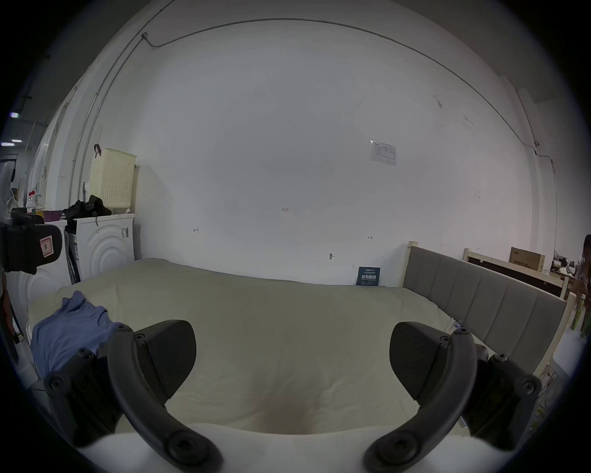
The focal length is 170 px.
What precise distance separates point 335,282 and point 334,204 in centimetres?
53.9

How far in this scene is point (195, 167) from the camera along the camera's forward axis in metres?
1.077

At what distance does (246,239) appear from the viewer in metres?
1.147

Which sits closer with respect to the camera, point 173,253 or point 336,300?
point 336,300

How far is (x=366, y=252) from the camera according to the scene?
3.858 feet

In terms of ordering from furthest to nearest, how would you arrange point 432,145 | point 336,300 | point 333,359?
point 432,145
point 336,300
point 333,359

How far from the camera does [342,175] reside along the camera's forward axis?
1.107m

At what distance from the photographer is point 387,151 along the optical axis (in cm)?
108.5

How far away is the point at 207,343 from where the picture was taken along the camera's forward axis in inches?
17.47

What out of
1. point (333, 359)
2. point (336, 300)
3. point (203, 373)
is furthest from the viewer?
point (336, 300)

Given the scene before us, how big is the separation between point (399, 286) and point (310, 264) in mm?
728

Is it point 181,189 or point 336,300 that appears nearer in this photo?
point 336,300

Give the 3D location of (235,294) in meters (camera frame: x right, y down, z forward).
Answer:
(-0.308, 0.294, 0.835)

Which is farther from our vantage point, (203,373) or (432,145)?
(432,145)

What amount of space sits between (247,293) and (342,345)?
546 millimetres

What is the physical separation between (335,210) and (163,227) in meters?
1.309

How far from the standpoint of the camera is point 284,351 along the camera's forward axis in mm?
477

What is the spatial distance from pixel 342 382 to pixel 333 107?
4.953ft

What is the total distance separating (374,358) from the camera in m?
0.443

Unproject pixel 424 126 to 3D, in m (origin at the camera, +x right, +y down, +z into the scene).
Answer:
(1.124, -0.961, 1.051)

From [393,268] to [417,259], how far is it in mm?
232

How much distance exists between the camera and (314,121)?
1.053 metres

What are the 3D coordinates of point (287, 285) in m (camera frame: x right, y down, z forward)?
(-0.052, 0.297, 1.056)
